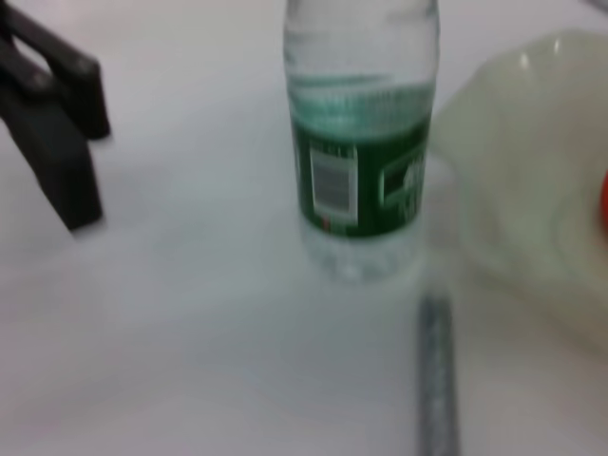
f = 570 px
Looking at the point at (32, 388) and the point at (133, 206), what sits nearer the lens is the point at (32, 388).
Looking at the point at (255, 173) and the point at (258, 43), what sits nearer the lens is the point at (255, 173).
Looking at the point at (275, 228) and the point at (333, 195), what sits nearer the lens is the point at (333, 195).
From the viewpoint of this photo, the point at (123, 309) is 27 centimetres away.
A string stretched from the point at (255, 173) to the point at (32, 388) would measure 16 centimetres.
The point at (123, 309) lies at a distance from the point at (258, 43) of about 26 centimetres.
